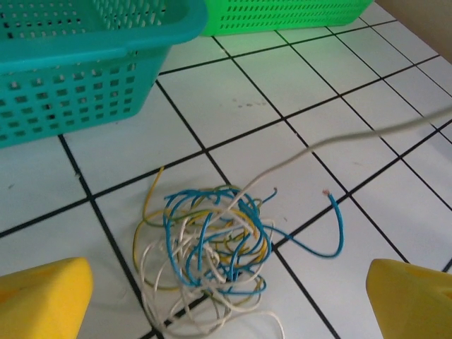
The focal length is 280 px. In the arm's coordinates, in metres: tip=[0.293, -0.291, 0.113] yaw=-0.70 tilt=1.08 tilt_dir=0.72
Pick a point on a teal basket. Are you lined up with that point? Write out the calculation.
Teal basket: at (82, 60)
Spot straight below the gripper: (183, 312)
Offset right in the picture: about -0.071 m
Offset up in the picture: about 0.092 m
Picture right, in the arm's axes = (cos(yaw), sin(yaw)) = (cos(-0.70), sin(-0.70)) = (0.765, -0.644)
Picture up, in the arm's axes = (-sin(yaw), cos(yaw)) = (0.644, 0.765)
Move = offset right * picture right + offset up * picture up = -0.071 * (0.765, -0.644) + 0.092 * (0.644, 0.765) = (0.005, 0.116) m
Target = tip + move = (0.293, -0.291) + (0.005, 0.116) = (0.298, -0.175) m
Length of the move = sqrt(0.005^2 + 0.116^2) = 0.116 m
Lined up (within 0.02 m)? 0.116 >= 0.02, so no
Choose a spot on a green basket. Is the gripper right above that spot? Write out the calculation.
Green basket: at (231, 17)
Spot straight below the gripper: (183, 312)
Offset right in the picture: about 0.022 m
Offset up in the picture: about 0.292 m
Picture right, in the arm's axes = (cos(yaw), sin(yaw)) = (cos(-0.70), sin(-0.70)) = (0.765, -0.644)
Picture up, in the arm's axes = (-sin(yaw), cos(yaw)) = (0.644, 0.765)
Move = offset right * picture right + offset up * picture up = 0.022 * (0.765, -0.644) + 0.292 * (0.644, 0.765) = (0.205, 0.209) m
Target = tip + move = (0.293, -0.291) + (0.205, 0.209) = (0.498, -0.082) m
Length of the move = sqrt(0.205^2 + 0.209^2) = 0.293 m
Lined up (within 0.02 m)? 0.293 >= 0.02, so no
